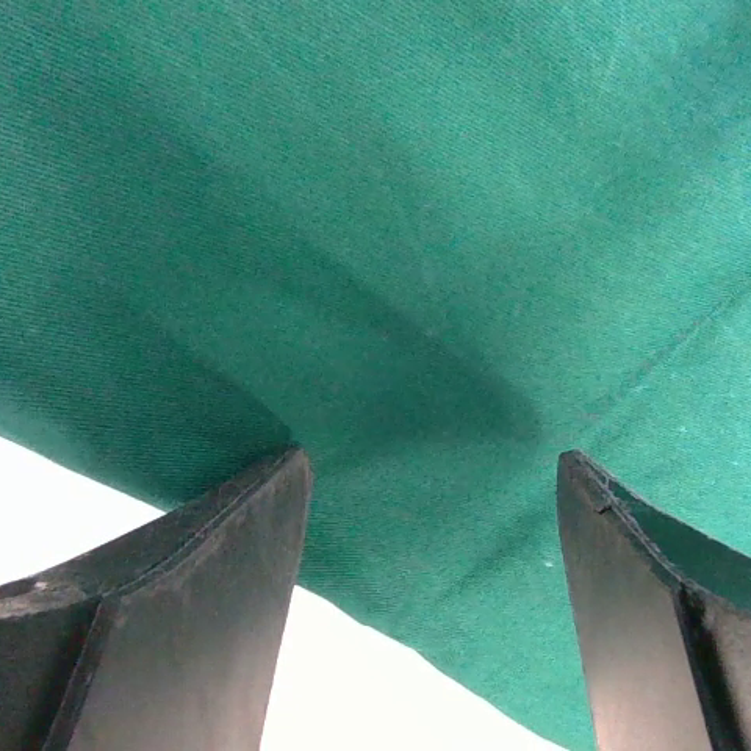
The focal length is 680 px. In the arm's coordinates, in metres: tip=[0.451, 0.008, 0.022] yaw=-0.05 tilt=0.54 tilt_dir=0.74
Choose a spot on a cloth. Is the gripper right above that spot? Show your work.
Cloth: pixel (697, 238)
Going straight down, the gripper lands at: (416, 442)
Gap right in the picture: about 0.069 m
Gap up in the picture: about 0.041 m
Picture right, in the arm's axes = (cos(yaw), sin(yaw)) = (cos(-0.05), sin(-0.05)) = (0.999, -0.050)
Picture up, in the arm's axes = (-sin(yaw), cos(yaw)) = (0.050, 0.999)
Move = gap right * picture right + gap up * picture up = 0.069 * (0.999, -0.050) + 0.041 * (0.050, 0.999) = (0.071, 0.038) m
Goal = tip + move = (0.451, 0.008) + (0.071, 0.038) = (0.522, 0.046) m
Distance to move = sqrt(0.071^2 + 0.038^2) = 0.081 m
Lined up (within 0.02 m)? 0.081 >= 0.02, so no
